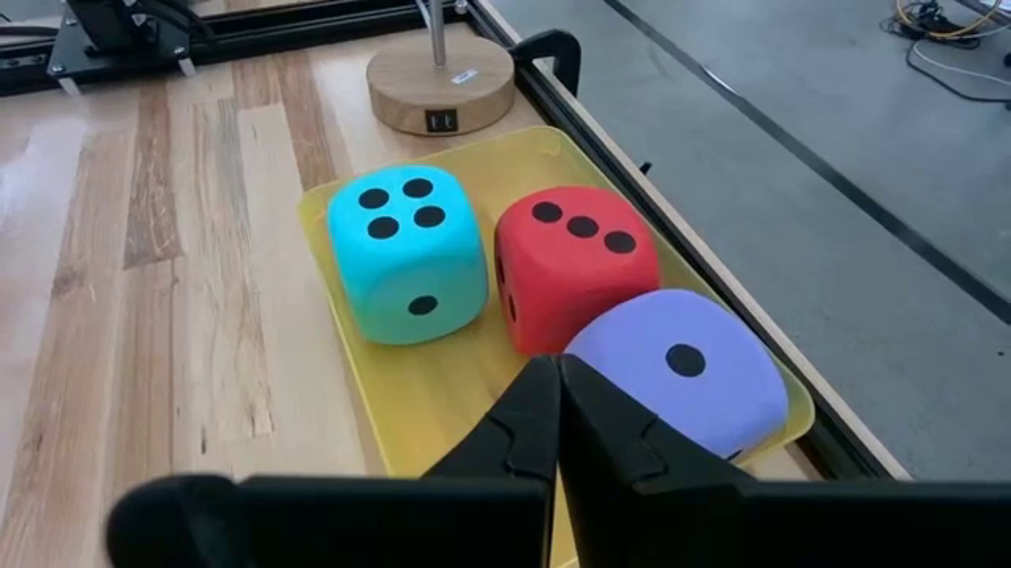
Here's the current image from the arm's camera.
Of the purple die at 680,354 and the yellow tray, the lower depth value goes to the purple die.
The estimated width of the cyan die at 402,223 is 7.8 centimeters.
The estimated depth of the red die at 577,265 from the camera is 26.2 centimeters.
distance from the yellow tray at 433,384 to the cyan die at 402,223 is roughly 9.8 centimeters
In camera coordinates, the cyan die at 402,223 has a depth of 27.9 centimeters.
